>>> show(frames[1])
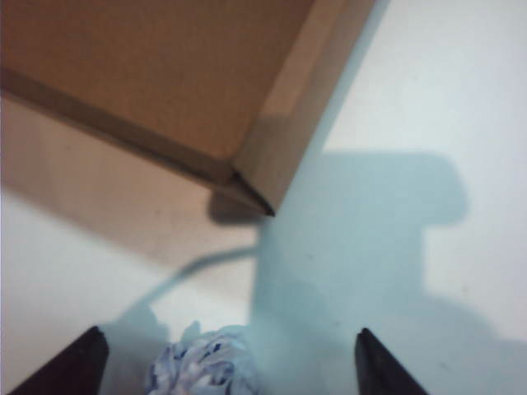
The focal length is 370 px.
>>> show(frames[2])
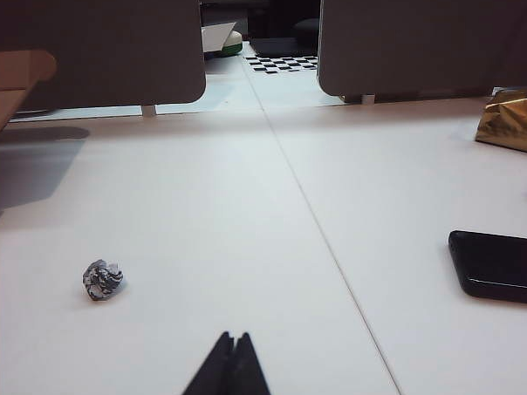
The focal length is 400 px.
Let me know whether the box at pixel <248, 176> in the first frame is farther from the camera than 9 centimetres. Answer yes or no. No.
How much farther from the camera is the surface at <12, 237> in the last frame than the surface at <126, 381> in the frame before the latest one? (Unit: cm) 26.6 centimetres.
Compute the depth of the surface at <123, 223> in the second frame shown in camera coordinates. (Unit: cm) About 41.0 centimetres.
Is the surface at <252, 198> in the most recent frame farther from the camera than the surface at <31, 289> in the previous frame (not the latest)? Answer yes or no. Yes.
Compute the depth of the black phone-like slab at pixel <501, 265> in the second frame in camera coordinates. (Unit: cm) About 32.6 centimetres.
